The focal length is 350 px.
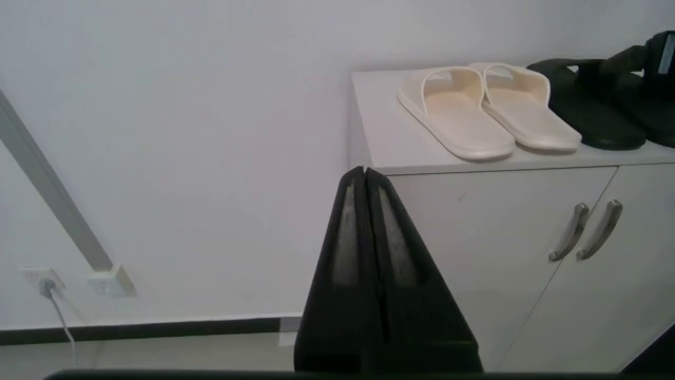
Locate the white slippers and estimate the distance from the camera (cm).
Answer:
(497, 106), 31.4 cm

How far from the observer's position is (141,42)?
0.409 meters

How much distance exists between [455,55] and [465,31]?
0.031 metres

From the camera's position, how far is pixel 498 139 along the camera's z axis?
271mm

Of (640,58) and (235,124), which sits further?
(235,124)

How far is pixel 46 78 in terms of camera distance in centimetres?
42.6

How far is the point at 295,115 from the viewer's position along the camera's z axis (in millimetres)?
477

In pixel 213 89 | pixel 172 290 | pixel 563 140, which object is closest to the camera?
pixel 563 140

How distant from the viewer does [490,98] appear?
325 millimetres

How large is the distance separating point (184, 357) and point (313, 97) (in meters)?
0.630

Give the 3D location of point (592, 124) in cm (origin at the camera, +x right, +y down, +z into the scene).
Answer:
(22.5, -6.0, 29.6)

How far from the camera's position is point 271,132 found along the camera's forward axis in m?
0.489

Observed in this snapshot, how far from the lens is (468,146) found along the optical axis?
265 millimetres

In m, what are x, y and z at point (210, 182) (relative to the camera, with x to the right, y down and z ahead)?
(-0.193, -0.017, 0.529)

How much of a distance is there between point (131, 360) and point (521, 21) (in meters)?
0.939

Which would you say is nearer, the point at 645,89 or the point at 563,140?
the point at 563,140

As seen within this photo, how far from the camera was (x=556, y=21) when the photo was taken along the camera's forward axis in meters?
0.434

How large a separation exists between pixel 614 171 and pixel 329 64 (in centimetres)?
32.5
